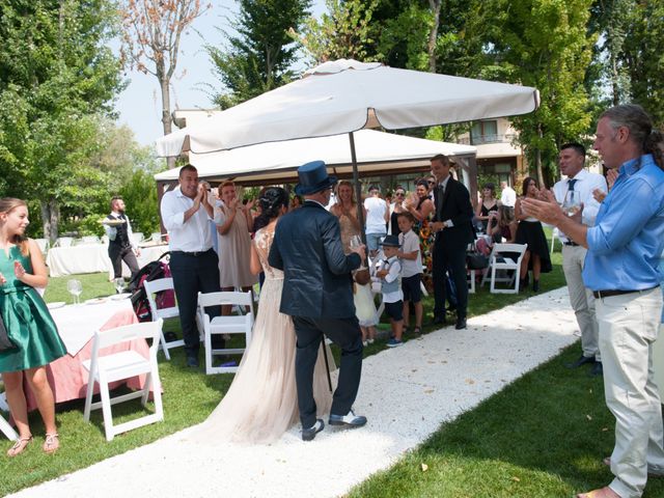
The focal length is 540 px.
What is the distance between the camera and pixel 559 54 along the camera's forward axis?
2461 centimetres

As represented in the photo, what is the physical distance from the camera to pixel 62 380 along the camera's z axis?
15.9ft

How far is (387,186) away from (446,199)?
57.9 ft

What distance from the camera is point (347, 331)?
388 cm

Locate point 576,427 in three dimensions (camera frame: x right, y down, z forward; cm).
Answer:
(176, 129, 387)

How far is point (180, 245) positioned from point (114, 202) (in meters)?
5.51

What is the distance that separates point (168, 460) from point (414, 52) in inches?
809

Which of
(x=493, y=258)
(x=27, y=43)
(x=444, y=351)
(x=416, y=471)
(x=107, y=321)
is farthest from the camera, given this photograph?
(x=27, y=43)

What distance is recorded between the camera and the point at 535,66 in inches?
1015

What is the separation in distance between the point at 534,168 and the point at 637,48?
28.5 feet

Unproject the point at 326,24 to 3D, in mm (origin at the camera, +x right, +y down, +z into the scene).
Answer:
(-194, -7644, 18312)

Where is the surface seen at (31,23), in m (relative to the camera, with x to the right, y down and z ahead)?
(-10.98, -8.25, 19.67)

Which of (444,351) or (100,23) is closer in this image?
(444,351)

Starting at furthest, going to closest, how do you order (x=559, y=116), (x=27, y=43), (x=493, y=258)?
(x=559, y=116), (x=27, y=43), (x=493, y=258)

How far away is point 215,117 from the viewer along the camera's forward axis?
5.62 m

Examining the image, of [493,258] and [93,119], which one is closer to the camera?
[493,258]

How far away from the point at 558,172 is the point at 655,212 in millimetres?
31095

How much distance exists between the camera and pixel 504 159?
43375 mm

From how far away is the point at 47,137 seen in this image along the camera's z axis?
1864 cm

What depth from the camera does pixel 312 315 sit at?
374 cm

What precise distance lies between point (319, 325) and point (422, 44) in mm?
20046

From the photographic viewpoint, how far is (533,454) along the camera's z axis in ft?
11.6

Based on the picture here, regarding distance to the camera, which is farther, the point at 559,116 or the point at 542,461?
the point at 559,116
